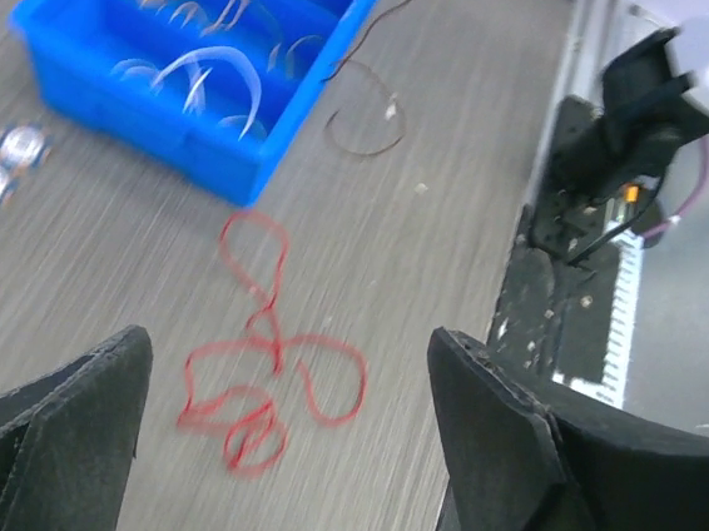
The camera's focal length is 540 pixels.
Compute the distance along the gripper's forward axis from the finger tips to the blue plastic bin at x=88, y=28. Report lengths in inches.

13.8 in

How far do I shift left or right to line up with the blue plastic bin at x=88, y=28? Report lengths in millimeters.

Left: 174 mm

